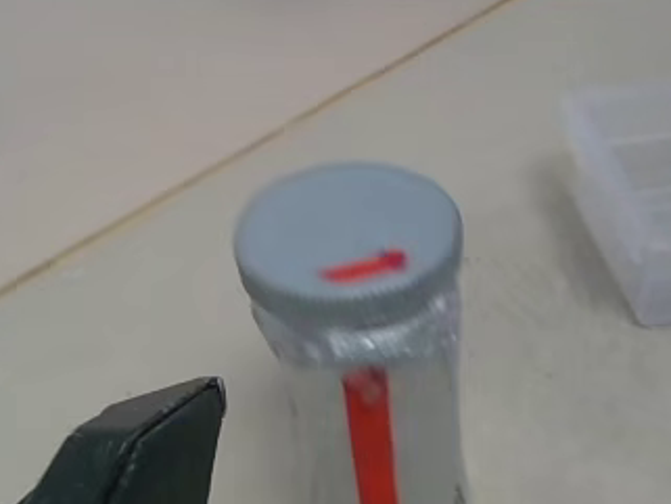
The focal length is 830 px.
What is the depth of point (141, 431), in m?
0.08
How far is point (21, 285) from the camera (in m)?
0.33
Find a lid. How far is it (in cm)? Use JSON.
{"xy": [350, 243], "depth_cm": 16.9}
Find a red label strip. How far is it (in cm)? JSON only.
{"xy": [364, 387], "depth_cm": 17.8}
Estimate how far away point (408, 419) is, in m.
0.19
